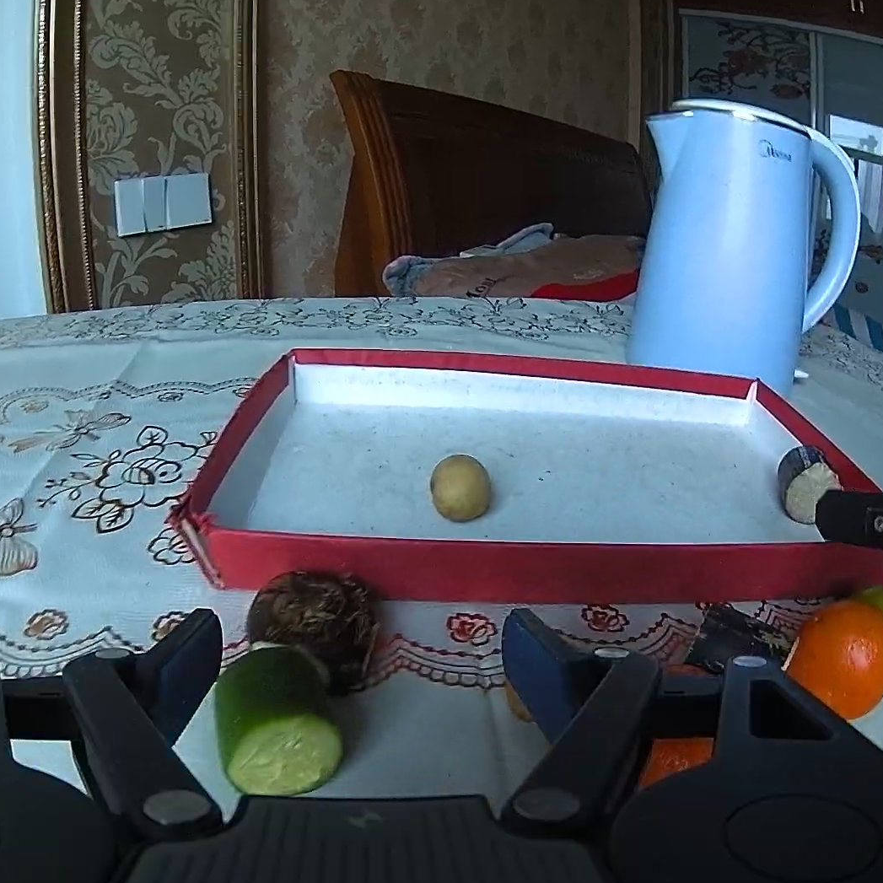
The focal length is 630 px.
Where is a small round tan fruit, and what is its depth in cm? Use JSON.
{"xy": [460, 484], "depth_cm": 26.7}
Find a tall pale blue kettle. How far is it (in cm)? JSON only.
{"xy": [723, 298], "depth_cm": 40.4}
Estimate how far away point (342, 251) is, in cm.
127.5
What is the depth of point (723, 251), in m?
0.392
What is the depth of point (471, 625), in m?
0.224
